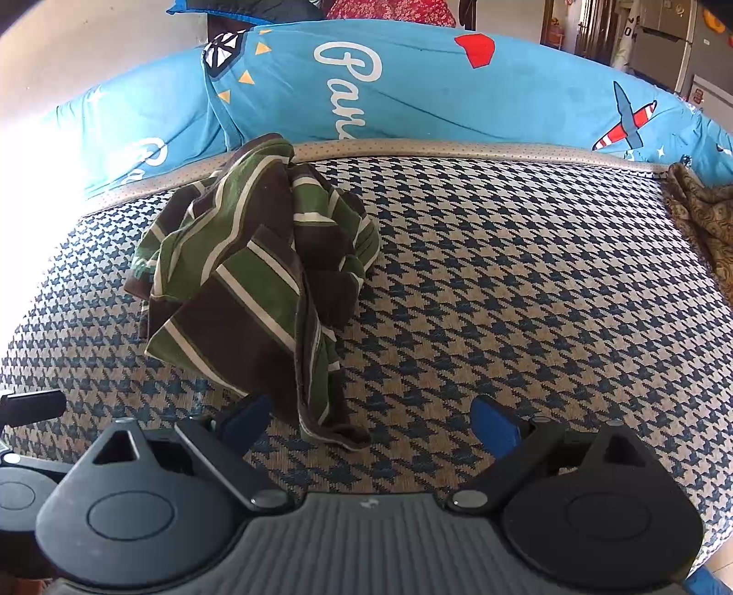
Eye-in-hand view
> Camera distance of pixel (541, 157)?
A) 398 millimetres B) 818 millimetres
A
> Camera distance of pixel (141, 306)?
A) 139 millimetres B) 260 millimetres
B
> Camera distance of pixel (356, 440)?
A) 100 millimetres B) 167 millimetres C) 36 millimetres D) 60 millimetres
B
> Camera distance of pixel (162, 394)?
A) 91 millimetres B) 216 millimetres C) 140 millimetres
B
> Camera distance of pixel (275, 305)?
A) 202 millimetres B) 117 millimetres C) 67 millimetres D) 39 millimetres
A
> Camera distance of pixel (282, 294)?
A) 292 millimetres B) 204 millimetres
B
